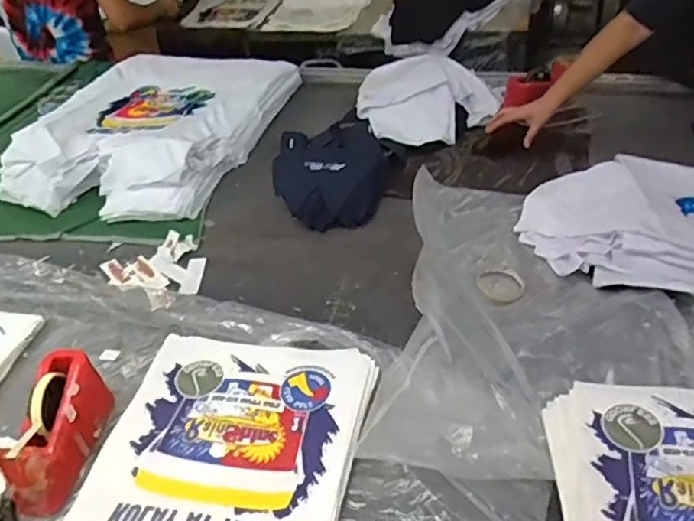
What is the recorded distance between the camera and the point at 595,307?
101.7cm

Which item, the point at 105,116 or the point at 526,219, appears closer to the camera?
the point at 526,219

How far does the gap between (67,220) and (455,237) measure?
2.837 feet

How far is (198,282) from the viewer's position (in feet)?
3.99

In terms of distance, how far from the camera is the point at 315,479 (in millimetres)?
802

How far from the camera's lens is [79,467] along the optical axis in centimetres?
85.6

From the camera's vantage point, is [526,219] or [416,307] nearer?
[416,307]

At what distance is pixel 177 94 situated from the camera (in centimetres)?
176.0

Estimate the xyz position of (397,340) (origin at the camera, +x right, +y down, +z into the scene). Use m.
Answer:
(0.086, 0.136, 1.038)

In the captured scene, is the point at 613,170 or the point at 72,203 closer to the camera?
the point at 613,170

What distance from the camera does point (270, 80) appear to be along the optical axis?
1.76 m

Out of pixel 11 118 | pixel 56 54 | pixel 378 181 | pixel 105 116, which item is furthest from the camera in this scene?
pixel 56 54

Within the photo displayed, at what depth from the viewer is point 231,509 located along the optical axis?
77.0 centimetres

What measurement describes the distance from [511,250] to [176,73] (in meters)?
1.23

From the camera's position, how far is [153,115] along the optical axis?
1.65 m

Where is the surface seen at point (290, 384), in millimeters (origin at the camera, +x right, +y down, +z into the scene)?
(-87, 189, 937)

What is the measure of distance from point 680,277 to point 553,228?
0.827 feet

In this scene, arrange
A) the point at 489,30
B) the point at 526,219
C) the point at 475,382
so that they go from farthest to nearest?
the point at 489,30
the point at 526,219
the point at 475,382

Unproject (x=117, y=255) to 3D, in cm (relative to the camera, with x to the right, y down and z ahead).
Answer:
(-48.2, -1.0, 128.4)

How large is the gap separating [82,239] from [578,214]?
1025 millimetres

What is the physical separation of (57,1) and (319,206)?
1.48m

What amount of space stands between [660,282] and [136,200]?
1072 millimetres

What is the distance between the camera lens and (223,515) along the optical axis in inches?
30.07
